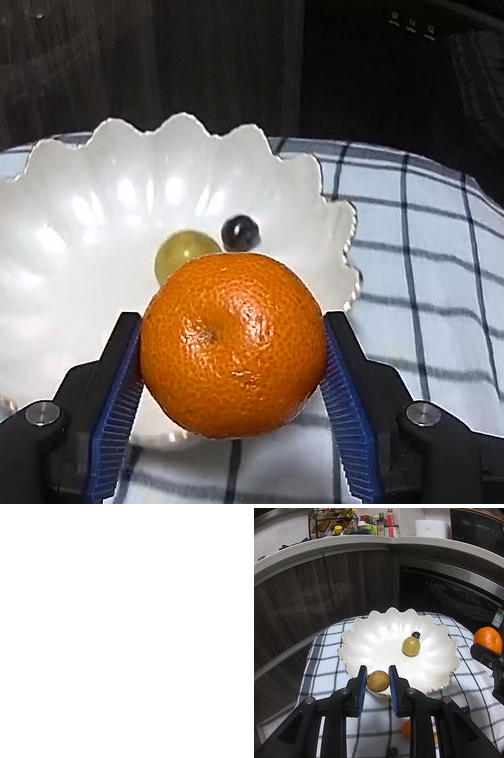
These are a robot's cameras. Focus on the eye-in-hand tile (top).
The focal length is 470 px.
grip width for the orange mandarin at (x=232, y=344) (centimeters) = 4.1
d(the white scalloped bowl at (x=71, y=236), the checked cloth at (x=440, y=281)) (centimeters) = 29.2
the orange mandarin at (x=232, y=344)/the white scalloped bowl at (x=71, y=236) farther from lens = white scalloped bowl
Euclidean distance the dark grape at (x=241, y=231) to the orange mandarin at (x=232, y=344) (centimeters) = 25.5
